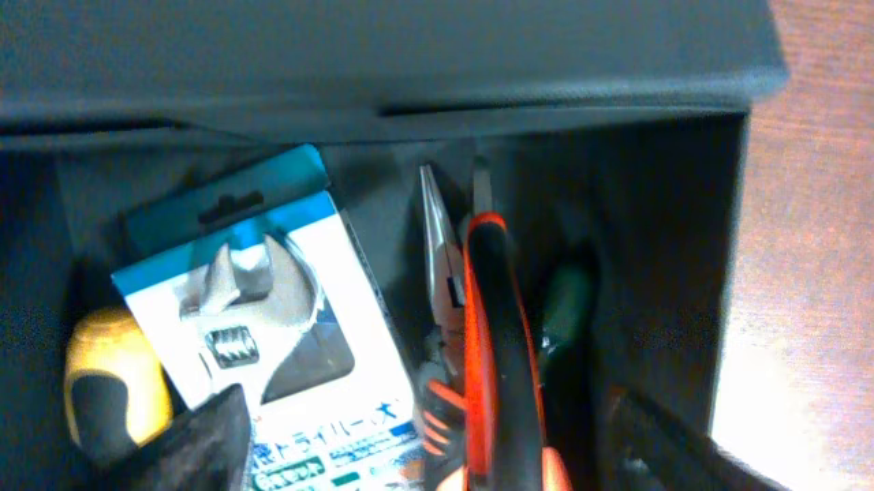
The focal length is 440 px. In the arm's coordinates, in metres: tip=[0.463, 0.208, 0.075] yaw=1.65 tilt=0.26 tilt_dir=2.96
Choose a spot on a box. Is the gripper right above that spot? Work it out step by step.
Box: pixel (598, 90)
Spot straight below the gripper: (419, 299)
Offset right in the image ~ 0.029 m
Offset up in the image ~ 0.065 m
Image right, in the arm's axes = (cos(yaw), sin(yaw)) = (cos(1.65), sin(1.65)) = (-0.079, 0.997)
Image up, in the arm's axes = (-sin(yaw), cos(yaw)) = (-0.997, -0.079)
Move = offset right * image right + offset up * image up = 0.029 * (-0.079, 0.997) + 0.065 * (-0.997, -0.079) = (-0.067, 0.024) m
New position = tip + move = (0.463, 0.208) + (-0.067, 0.024) = (0.396, 0.232) m
Length of the move = sqrt((-0.067)**2 + 0.024**2) = 0.071 m
Lined up (within 0.02 m)? 0.071 >= 0.02, so no
